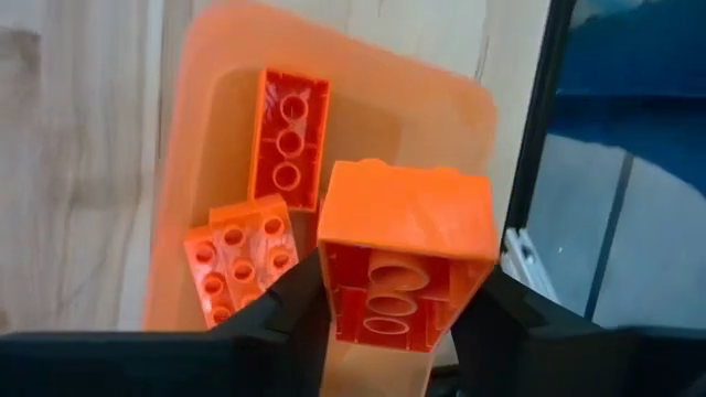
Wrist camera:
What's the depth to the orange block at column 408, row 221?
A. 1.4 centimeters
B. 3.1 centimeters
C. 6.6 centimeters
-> C. 6.6 centimeters
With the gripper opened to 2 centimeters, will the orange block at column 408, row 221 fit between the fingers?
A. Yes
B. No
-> B. No
